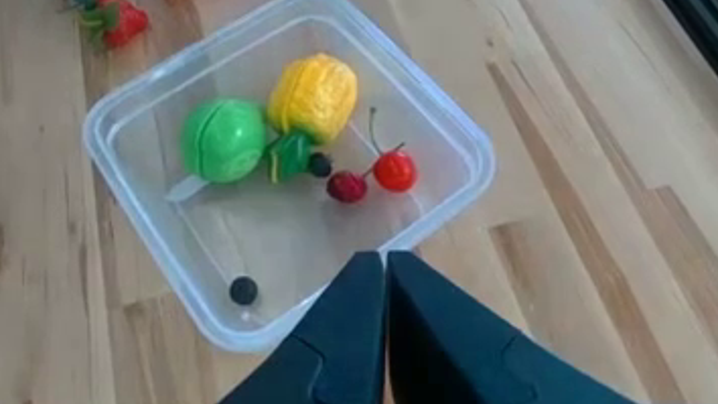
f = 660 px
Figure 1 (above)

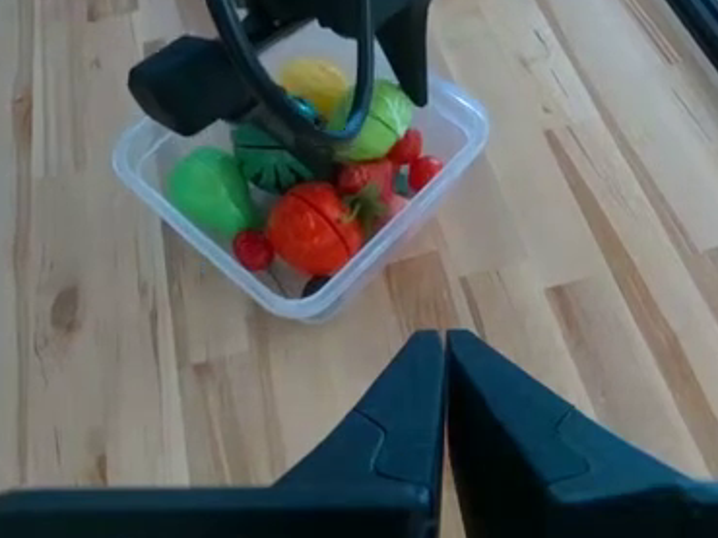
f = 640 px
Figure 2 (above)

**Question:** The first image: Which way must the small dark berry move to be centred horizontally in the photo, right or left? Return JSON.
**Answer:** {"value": "right"}

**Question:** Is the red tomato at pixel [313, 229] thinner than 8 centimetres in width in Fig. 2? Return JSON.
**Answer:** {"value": true}

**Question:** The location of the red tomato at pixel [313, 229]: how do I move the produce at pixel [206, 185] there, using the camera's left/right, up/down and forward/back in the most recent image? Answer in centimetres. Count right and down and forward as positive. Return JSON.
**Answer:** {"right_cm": 6.6, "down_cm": 2.7, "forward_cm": -2.6}

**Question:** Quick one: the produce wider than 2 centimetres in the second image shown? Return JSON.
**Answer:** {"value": true}

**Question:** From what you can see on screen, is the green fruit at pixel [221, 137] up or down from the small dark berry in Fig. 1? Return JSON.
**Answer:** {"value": "up"}

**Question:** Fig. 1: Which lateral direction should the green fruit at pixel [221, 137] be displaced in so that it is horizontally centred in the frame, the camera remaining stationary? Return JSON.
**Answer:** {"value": "right"}

